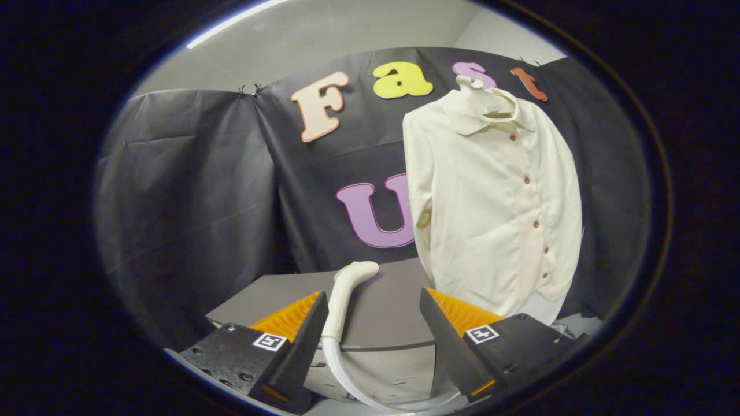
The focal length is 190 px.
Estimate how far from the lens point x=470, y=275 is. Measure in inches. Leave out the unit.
11.9

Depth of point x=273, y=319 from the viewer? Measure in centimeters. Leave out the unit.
8.7

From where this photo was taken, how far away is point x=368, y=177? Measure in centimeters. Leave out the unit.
64.9

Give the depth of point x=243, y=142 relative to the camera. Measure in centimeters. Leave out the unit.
55.4

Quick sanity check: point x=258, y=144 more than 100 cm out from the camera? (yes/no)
no

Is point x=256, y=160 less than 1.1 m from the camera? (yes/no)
yes

